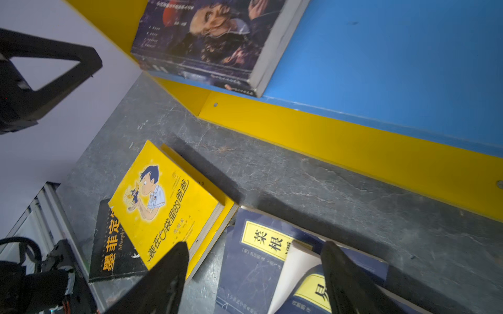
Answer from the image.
Prompt: Zoomed in at the top of this image and scrolling down, which of the yellow cartoon book at x=166, y=212 or the black book at x=116, y=261 comes into view first?
Response: the yellow cartoon book

Prompt: Of the black book at x=116, y=261 or the navy book at x=217, y=43, which one would someone be wrong to call the one on the left in this photo?
Response: the navy book

Prompt: In a top-to-bottom list of what's in the photo, would the yellow cartoon book at x=166, y=212 be placed after the black book at x=116, y=261?
Response: no

Prompt: Counting sideways only, which of the black book at x=116, y=261 or the navy book at x=217, y=43 sits farther from the left side of the frame?
Response: the navy book

